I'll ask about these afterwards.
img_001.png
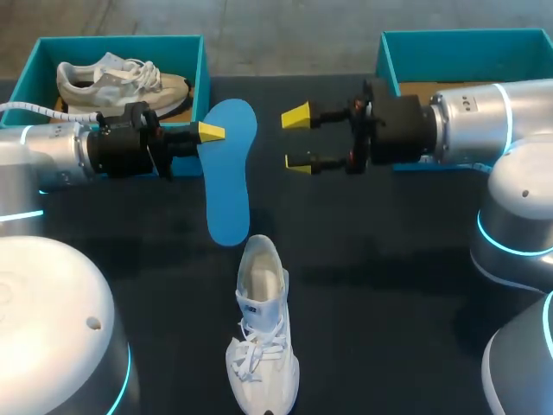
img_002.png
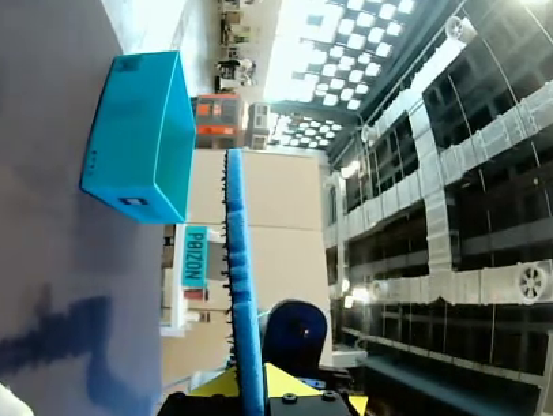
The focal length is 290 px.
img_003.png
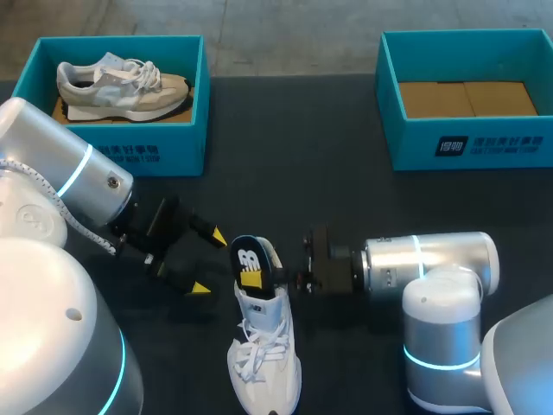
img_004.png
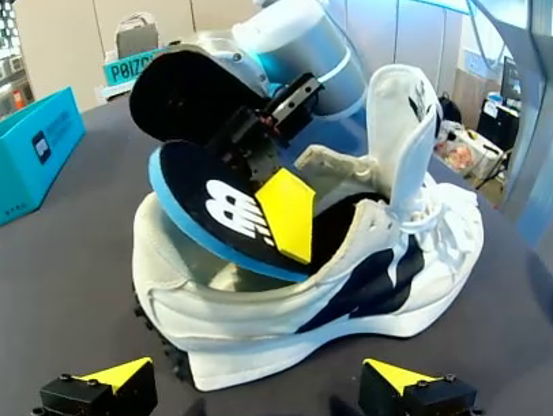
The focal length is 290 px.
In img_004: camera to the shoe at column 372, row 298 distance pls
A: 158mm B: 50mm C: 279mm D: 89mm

A

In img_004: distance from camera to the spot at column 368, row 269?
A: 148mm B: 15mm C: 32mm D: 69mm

A

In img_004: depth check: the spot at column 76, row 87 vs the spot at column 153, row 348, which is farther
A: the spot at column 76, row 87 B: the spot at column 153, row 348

A

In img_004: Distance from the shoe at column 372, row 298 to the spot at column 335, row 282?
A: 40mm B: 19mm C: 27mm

A

